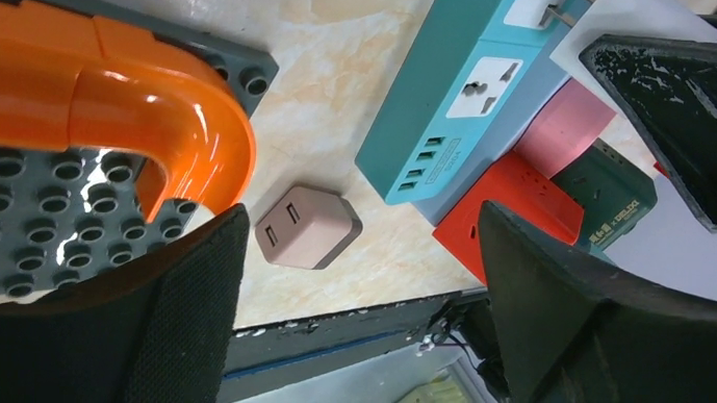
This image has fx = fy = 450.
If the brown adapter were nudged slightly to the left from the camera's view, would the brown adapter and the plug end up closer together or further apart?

further apart

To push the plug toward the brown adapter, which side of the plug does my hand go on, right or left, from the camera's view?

right

